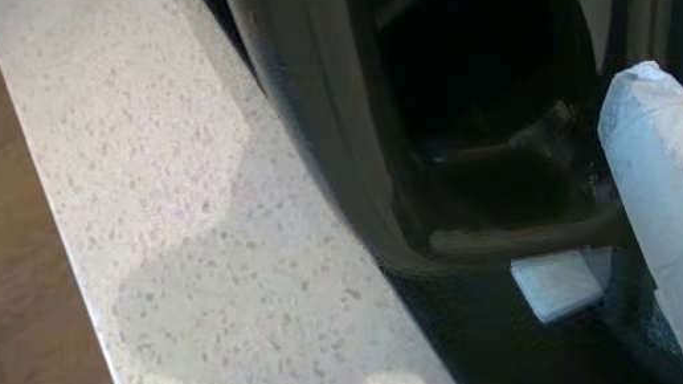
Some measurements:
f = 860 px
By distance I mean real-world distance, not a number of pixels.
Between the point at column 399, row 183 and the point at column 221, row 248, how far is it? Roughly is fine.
144 mm.
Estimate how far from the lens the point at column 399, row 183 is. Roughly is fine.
158 mm.
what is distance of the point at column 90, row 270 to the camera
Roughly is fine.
303 mm.
